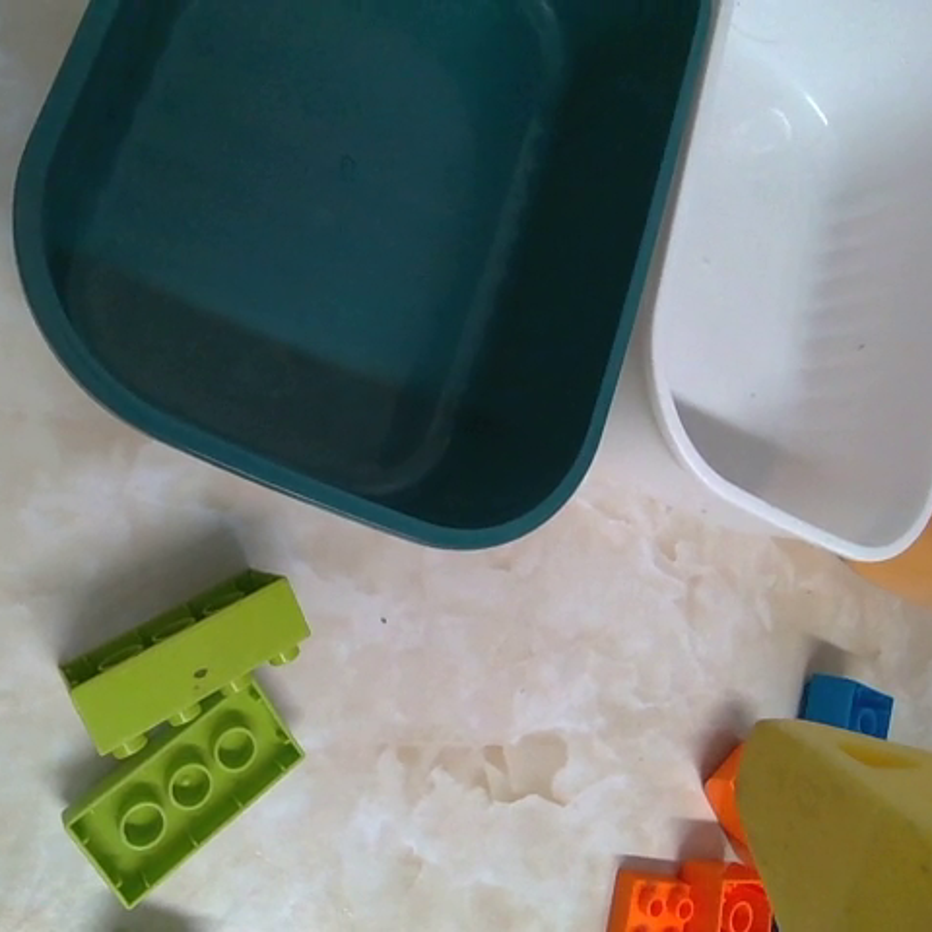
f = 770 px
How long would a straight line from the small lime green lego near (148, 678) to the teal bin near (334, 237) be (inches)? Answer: The distance is about 6.0 in.
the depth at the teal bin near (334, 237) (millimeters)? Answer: It's about 257 mm away.
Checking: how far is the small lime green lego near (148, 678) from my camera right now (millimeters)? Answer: I'd say 197 mm.
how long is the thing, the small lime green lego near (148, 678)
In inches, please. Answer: My estimate is 2.5 in.
